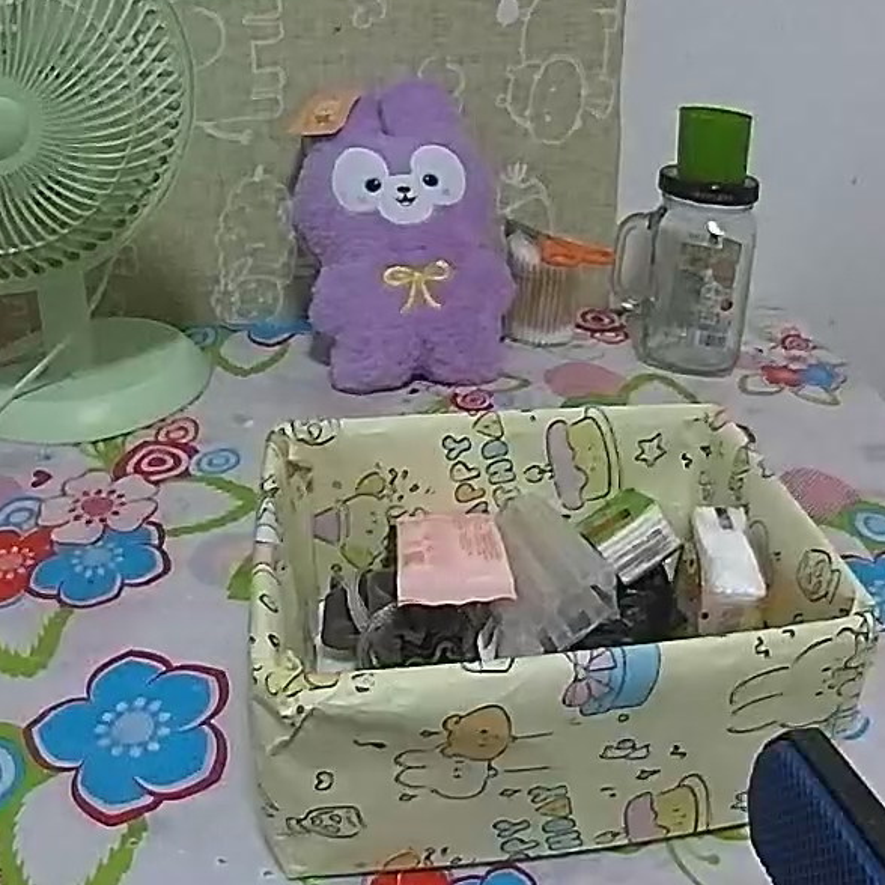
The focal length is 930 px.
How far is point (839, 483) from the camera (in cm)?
50.7
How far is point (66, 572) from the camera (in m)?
0.46
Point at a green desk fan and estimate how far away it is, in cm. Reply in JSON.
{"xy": [2, 86], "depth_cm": 42.2}
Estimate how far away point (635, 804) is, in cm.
28.0
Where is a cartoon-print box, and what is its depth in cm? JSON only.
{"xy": [613, 745], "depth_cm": 26.3}
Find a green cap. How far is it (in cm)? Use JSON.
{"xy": [712, 140], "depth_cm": 56.8}
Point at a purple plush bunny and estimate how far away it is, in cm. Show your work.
Location: (395, 215)
Edges: (312, 252), (498, 222)
Span in pixels = √((498 - 312)² + (252 - 222)²) = 188 px
True span ≈ 13.0 cm
Depth = focal length · true span / span in pixels = 930 · 13.0 / 188 = 64.3 cm
